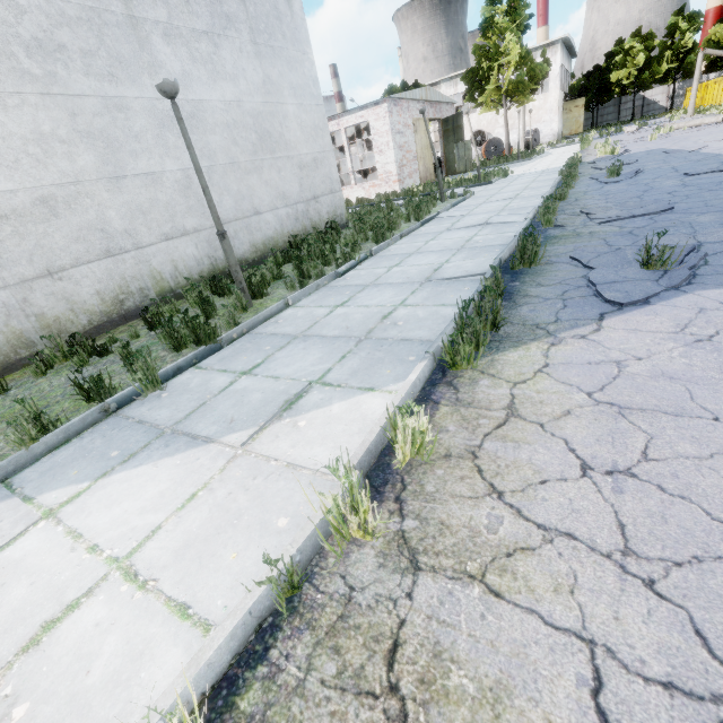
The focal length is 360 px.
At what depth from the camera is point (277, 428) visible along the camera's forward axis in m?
3.00

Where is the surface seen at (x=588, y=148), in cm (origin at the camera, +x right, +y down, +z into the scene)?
(1529, -1438, 2441)

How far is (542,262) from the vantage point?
17.1ft

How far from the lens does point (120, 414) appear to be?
3.84 meters

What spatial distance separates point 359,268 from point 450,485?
5981mm

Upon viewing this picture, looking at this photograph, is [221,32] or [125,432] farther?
[221,32]

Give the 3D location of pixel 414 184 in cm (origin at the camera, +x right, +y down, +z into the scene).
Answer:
(316, -1063, 2173)

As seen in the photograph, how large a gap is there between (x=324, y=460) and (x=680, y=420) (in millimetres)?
2244

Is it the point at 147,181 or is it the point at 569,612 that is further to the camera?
the point at 147,181

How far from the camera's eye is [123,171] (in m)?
7.18

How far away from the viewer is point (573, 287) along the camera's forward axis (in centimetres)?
430

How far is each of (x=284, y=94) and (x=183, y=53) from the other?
3259mm

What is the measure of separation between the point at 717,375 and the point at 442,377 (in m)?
1.86

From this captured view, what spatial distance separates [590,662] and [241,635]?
1.36 m

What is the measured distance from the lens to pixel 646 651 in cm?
130

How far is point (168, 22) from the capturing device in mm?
7719

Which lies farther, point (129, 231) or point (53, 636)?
point (129, 231)

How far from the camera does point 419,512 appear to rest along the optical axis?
2.00 meters

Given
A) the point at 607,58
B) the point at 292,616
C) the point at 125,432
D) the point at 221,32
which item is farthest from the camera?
the point at 607,58

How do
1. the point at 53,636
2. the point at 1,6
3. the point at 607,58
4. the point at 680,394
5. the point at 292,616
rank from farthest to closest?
the point at 607,58 > the point at 1,6 > the point at 680,394 > the point at 53,636 > the point at 292,616

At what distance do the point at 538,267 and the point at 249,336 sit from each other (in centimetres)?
427

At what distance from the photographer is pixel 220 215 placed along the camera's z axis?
9.12 metres

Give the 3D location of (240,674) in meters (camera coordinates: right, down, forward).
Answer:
(-0.50, 1.30, 1.50)
